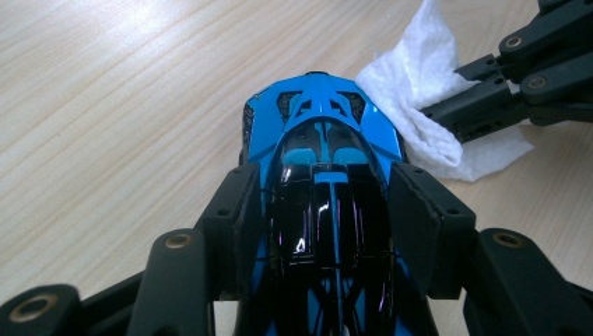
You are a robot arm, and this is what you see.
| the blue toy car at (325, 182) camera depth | 10cm |
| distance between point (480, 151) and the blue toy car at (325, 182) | 9cm |
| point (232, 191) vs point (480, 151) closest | point (232, 191) |
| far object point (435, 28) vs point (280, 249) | point (435, 28) |
